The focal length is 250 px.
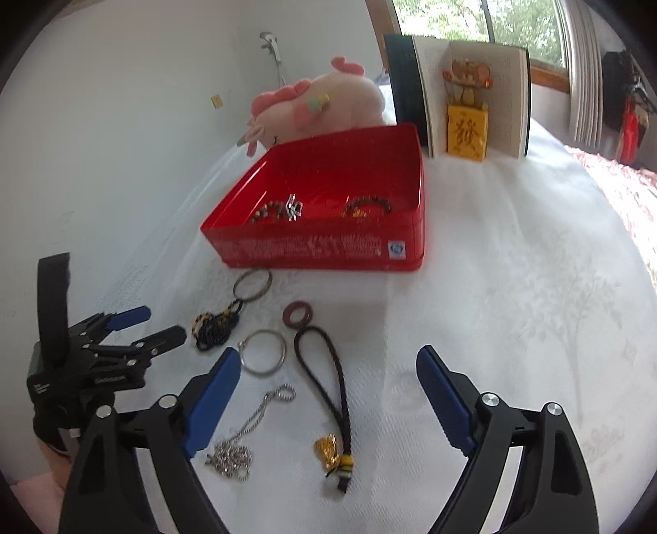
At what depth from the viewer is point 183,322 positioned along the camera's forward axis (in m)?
0.275

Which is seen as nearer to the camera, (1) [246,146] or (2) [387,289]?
(2) [387,289]

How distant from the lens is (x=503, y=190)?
0.262 metres

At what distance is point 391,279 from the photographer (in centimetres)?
23.0

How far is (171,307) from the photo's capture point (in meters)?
0.301

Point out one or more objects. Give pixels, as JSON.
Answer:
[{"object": "silver bangle", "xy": [263, 352]}, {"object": "braided cord", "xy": [324, 374]}, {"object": "ball chain", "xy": [240, 435]}]

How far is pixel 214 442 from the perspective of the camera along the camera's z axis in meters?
0.170

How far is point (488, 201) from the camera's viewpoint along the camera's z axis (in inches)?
10.10

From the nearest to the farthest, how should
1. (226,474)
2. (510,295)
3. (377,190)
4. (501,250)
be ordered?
1. (226,474)
2. (510,295)
3. (501,250)
4. (377,190)

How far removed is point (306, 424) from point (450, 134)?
43.9cm

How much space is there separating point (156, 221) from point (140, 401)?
1118 mm

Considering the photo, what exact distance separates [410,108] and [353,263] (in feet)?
0.973

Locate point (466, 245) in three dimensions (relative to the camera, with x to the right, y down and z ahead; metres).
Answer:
(0.140, -0.035, 0.226)

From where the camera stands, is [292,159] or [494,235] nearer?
[494,235]

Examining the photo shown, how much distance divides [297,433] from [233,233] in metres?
0.202

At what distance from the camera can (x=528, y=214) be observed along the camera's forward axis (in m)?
0.226

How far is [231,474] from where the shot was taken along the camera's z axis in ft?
0.486

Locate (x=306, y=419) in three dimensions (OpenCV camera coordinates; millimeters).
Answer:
(-17, 105, 170)
